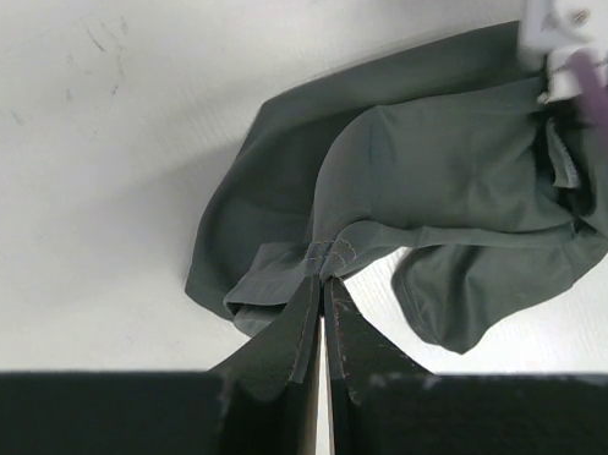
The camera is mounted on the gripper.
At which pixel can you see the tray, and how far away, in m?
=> This photo doesn't show any tray.
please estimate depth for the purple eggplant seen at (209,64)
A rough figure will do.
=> No purple eggplant in view, so I can't say.
Does the photo show a white table? Return a boolean.
=> True
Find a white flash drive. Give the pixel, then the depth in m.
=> I can't find the white flash drive in this picture.
How far is the surface at (478,96) located from the dark grey-olive t-shirt seen at (447,174)? A rough figure will do.
=> About 0.06 metres.
